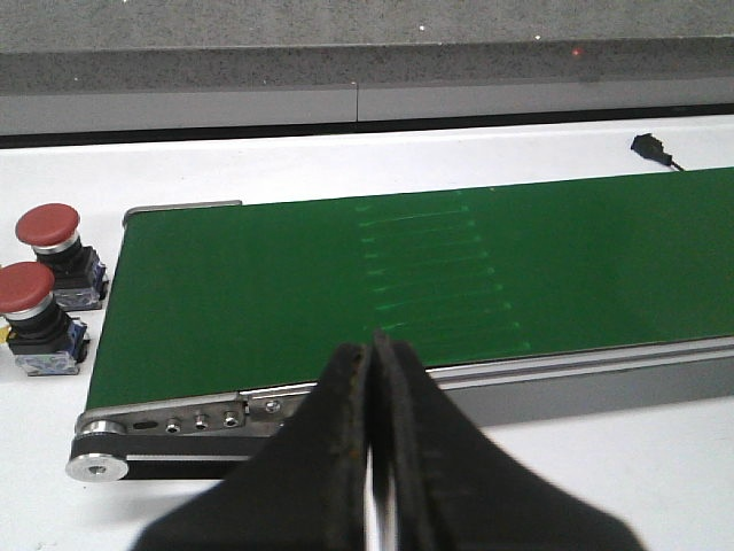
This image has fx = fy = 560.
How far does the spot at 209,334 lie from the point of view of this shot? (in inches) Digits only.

12.4

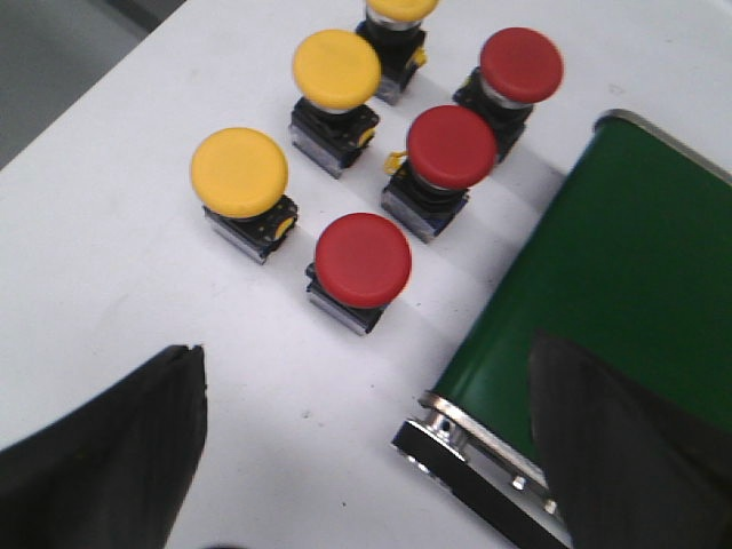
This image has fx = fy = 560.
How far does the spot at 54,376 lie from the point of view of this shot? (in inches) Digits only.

10.3

